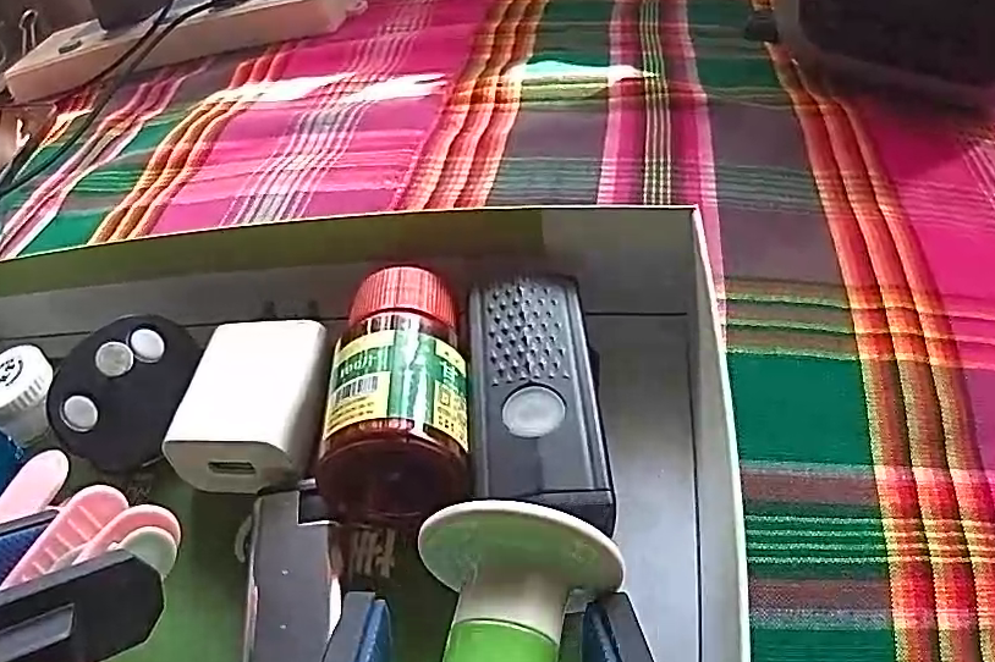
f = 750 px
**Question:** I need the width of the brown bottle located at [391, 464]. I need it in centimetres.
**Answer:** Probably around 2.8 cm.

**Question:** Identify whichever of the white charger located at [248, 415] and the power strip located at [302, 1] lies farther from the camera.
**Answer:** My answer is the power strip.

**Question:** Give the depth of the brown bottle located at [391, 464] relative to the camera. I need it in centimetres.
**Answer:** Its depth is about 14.2 cm.

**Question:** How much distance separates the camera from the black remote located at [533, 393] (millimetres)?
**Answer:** It's roughly 151 mm from the lens.

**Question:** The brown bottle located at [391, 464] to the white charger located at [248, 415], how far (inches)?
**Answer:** They're about 1.6 in apart.

